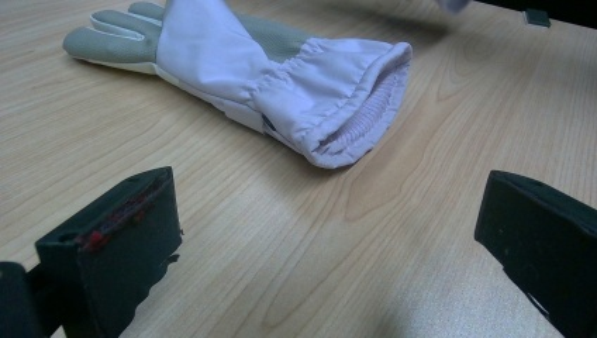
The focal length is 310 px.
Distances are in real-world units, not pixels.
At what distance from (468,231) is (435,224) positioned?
15 millimetres

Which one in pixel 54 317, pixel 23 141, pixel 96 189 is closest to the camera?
pixel 54 317

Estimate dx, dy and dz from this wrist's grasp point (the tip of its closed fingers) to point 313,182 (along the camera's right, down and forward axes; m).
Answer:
(-0.002, -0.001, 0.046)

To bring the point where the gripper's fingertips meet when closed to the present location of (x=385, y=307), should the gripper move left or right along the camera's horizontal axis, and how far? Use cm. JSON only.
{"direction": "right", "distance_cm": 2.4}

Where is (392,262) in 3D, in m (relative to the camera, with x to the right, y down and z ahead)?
(0.040, 0.040, 0.131)

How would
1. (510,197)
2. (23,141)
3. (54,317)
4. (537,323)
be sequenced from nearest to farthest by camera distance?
(54,317) → (510,197) → (537,323) → (23,141)

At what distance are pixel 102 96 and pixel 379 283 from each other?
0.684 feet

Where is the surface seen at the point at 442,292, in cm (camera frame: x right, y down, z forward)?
(5.8, 5.0, 12.3)

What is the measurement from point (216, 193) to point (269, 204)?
2.8 cm

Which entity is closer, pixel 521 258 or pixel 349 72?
pixel 521 258

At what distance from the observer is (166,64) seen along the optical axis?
191 mm

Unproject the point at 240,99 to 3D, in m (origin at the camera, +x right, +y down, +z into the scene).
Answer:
(-0.032, -0.039, 0.169)

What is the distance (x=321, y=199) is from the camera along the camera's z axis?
6.01 inches

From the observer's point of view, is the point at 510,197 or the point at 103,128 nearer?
the point at 510,197

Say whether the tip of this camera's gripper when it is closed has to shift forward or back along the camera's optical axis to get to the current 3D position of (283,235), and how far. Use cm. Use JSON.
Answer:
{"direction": "forward", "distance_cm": 2.4}

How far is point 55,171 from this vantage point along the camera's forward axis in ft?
0.52

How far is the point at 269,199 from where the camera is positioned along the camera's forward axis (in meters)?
0.15

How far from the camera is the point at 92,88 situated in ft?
0.70

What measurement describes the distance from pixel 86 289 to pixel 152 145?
0.433 feet

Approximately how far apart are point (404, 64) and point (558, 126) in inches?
4.52

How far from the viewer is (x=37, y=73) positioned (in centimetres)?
22.2

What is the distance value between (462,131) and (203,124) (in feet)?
0.54

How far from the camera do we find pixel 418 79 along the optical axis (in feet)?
0.78

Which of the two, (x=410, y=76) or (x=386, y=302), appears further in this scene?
(x=410, y=76)

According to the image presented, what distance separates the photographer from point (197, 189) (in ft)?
0.51

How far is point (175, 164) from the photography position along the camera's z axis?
16.5cm

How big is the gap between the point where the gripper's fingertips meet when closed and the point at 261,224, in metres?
0.04
